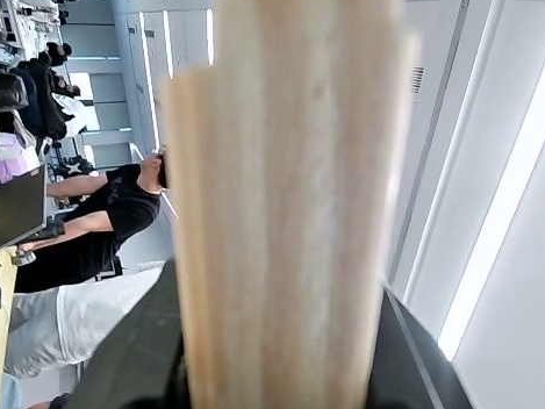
The depth of the spot at pixel (345, 121) is 5 centimeters.
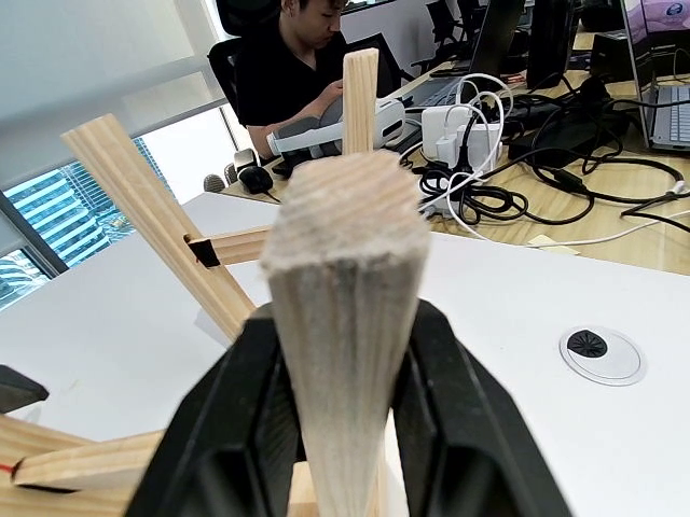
The depth of the spot at pixel (639, 450) is 21 centimeters.
